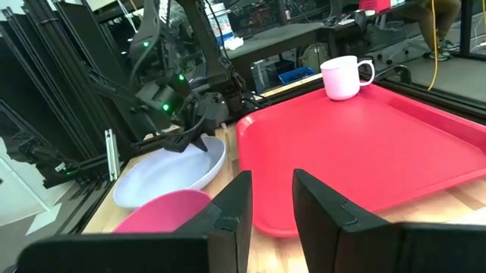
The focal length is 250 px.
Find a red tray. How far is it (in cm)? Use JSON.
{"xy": [389, 149], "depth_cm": 40.3}
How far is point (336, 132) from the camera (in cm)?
50.0
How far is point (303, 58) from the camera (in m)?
3.34
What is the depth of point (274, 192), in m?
0.40
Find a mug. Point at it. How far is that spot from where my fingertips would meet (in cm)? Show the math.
Where the fingertips would meet: at (272, 178), depth ≈ 10.9 cm
Mug: at (343, 84), depth ≈ 59.2 cm
Forward = object depth - fingertip depth = 59.2 - 10.9 = 48.3 cm
Right of the fingertips ≈ 21.8 cm
Down from the fingertips ≈ -14.4 cm
Straight-line distance = √(forward² + right² + down²) = √(48.3² + 21.8² + (-14.4)²) = 54.9 cm
